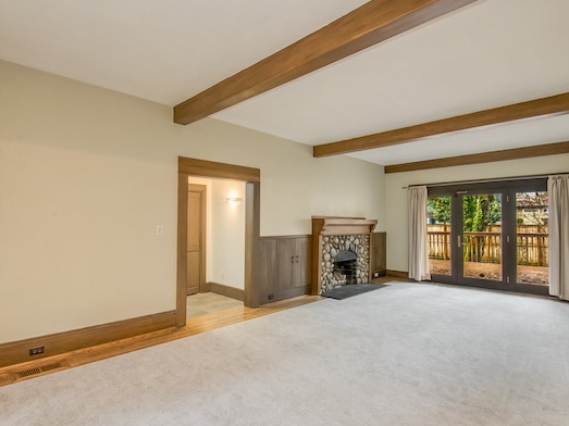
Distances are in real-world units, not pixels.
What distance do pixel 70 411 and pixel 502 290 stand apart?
7.36 meters

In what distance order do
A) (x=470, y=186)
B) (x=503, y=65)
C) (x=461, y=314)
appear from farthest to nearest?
1. (x=470, y=186)
2. (x=461, y=314)
3. (x=503, y=65)

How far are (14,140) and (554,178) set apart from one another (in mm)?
8038

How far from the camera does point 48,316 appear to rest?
3.22 metres

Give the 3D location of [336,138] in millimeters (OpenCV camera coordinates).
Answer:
(924, -1317, 5709)

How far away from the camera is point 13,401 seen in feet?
7.94

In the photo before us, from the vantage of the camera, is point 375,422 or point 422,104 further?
point 422,104

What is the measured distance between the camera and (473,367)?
3.07m

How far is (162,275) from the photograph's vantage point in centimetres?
407

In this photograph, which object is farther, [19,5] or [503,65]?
[503,65]

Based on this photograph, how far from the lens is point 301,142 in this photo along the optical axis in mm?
6003

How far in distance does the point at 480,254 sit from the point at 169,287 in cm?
632

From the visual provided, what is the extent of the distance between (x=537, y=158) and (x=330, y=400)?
636cm

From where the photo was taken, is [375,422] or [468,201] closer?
[375,422]

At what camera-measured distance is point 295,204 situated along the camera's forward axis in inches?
233

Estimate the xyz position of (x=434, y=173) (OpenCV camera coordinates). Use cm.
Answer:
(353, -93, 759)

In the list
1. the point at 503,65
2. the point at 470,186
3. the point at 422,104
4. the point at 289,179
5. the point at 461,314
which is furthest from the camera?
the point at 470,186

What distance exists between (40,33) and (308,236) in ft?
15.5

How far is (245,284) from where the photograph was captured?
533 cm

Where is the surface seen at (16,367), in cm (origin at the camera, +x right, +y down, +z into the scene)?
(-248, 144, 297)

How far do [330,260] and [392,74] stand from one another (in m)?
4.02

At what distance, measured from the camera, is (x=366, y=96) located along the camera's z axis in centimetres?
375

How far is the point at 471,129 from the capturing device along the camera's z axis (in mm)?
4471
